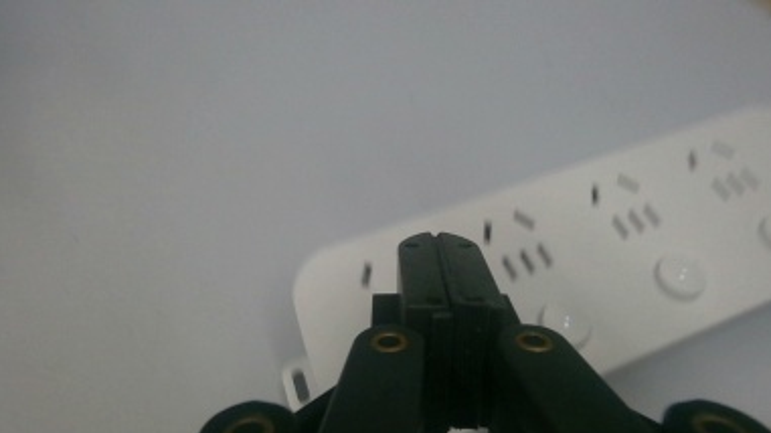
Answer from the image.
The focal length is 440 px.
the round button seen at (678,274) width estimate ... 1.5 centimeters
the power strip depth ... 14.3 centimeters
